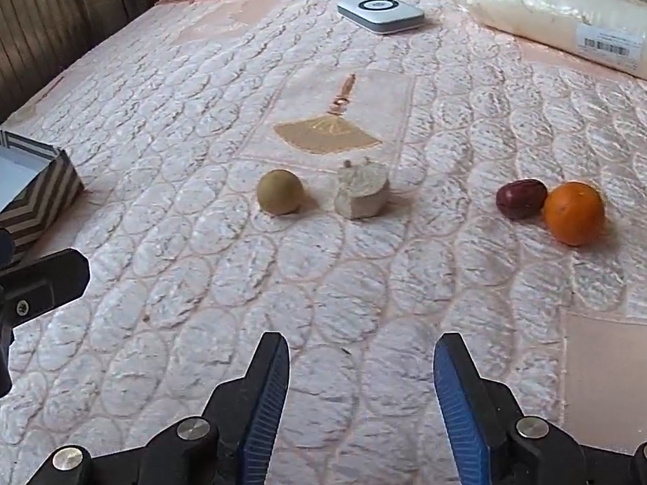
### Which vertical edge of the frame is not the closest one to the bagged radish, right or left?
left

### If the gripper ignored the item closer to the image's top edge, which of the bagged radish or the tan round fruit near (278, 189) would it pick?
the tan round fruit

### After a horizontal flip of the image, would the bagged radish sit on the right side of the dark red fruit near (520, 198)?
no

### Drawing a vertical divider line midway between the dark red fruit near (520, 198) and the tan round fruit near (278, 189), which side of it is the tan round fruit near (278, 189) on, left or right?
left

